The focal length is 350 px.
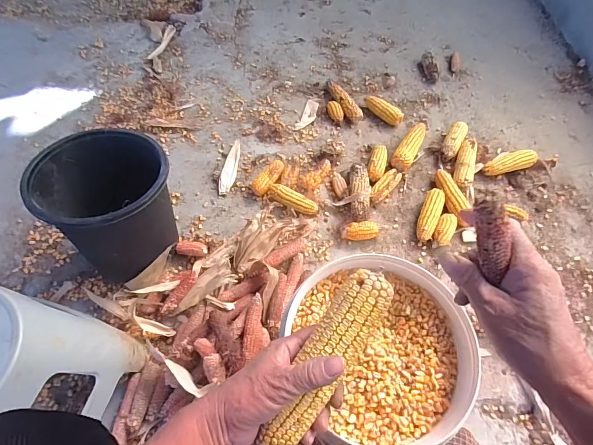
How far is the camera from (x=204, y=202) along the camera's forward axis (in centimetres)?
89.1

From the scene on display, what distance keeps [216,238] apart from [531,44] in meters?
1.371

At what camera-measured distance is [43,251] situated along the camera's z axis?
0.819 metres

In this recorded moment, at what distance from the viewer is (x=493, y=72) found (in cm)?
120.3

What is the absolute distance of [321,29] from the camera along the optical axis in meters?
1.320

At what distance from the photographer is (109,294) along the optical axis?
2.444 ft

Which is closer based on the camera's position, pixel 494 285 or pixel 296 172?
pixel 494 285

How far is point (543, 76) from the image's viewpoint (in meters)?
1.197

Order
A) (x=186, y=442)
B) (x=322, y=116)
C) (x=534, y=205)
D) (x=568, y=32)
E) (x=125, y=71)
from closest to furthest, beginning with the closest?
1. (x=186, y=442)
2. (x=534, y=205)
3. (x=322, y=116)
4. (x=125, y=71)
5. (x=568, y=32)

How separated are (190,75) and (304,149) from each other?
1.659 feet

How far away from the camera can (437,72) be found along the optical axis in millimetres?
1164

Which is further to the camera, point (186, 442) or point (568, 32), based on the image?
point (568, 32)

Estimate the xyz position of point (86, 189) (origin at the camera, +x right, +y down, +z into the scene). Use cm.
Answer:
(-43.1, -6.9, 71.1)

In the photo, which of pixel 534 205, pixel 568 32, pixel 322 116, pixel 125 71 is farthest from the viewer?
pixel 568 32

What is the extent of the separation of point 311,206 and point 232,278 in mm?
275

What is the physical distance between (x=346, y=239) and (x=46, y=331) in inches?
22.82

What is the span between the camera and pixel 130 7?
1.469 m

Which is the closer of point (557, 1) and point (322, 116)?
point (322, 116)

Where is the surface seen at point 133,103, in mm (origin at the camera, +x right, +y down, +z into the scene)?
(-515, -377, 1094)

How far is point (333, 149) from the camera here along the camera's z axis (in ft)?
3.117

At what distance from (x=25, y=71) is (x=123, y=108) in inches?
18.93

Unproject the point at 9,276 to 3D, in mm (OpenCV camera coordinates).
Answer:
(-653, 124, 788)

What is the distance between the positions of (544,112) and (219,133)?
1.021 meters
